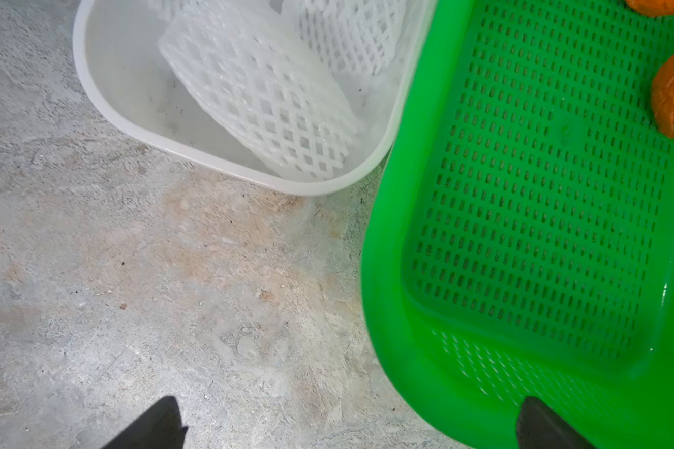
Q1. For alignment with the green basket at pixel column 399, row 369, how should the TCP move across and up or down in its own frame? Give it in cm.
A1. Move the gripper 2.1 cm right and 2.4 cm down.

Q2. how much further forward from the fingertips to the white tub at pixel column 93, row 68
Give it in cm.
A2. Still 11.2 cm.

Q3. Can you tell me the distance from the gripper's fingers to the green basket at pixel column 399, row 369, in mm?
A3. Something like 47 mm.

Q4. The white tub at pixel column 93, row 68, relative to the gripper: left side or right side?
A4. Pretty sure it's left.

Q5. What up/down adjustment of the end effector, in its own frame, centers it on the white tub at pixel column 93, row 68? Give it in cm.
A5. The up/down offset of the white tub at pixel column 93, row 68 from the tool axis, in the gripper's frame, is 7.4 cm up.

